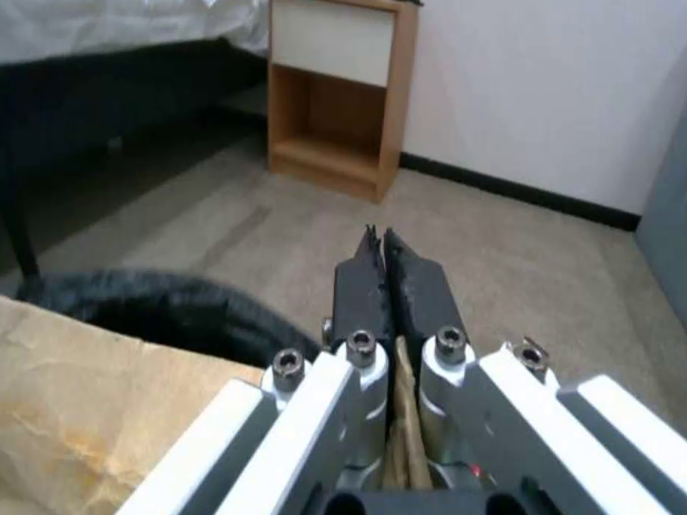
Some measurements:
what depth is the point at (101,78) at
approximately 71.4cm

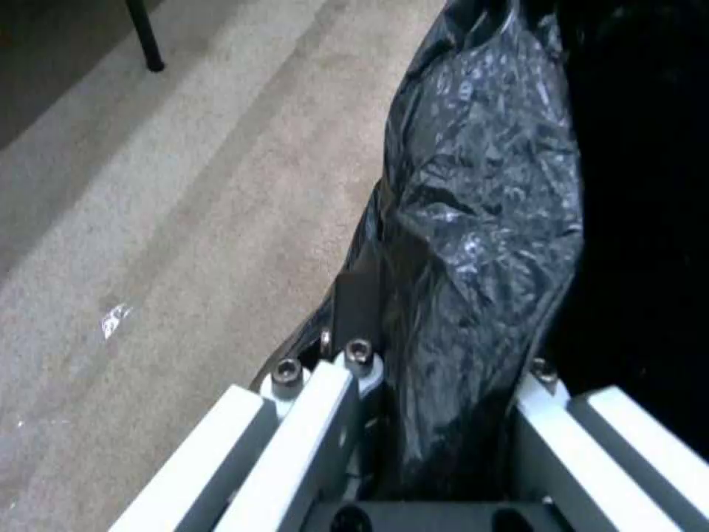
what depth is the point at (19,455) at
approximately 36.6cm

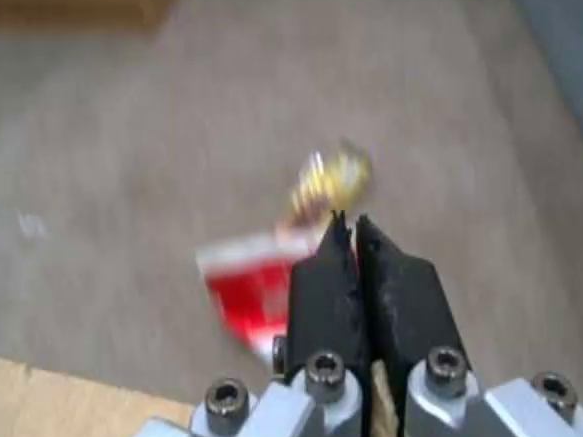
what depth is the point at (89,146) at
approximately 76.6cm

